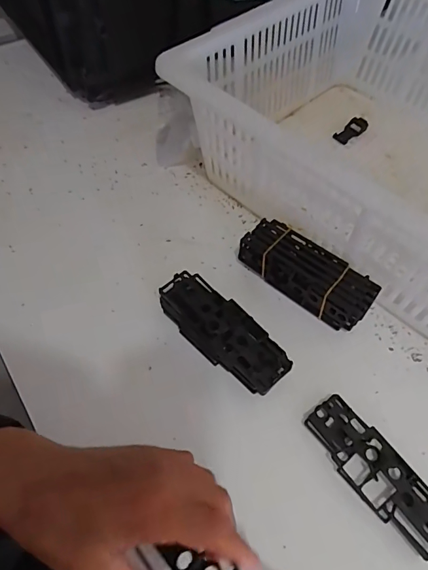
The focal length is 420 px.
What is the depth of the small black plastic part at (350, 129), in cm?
54.5
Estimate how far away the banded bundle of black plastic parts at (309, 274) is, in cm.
40.4
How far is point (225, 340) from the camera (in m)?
0.35
